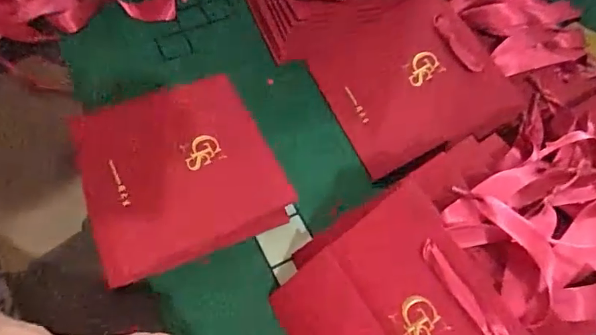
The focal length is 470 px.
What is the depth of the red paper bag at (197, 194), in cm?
37.4
